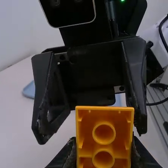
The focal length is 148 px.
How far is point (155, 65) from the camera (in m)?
0.24
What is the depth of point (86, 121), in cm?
8.4
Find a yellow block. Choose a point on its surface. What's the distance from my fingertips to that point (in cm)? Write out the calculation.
Where the fingertips would meet: pixel (100, 145), depth ≈ 9.5 cm
Yellow block: pixel (105, 145), depth ≈ 8.5 cm
Ahead = object depth − fingertip depth = 8.5 − 9.5 = -1.0 cm
Right of the fingertips ≈ 0.3 cm
Down from the fingertips ≈ -0.3 cm
Total distance = √(ahead² + right² + down²) = √((-1.0)² + 0.3² + (-0.3)²) = 1.1 cm
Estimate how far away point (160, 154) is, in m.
0.45
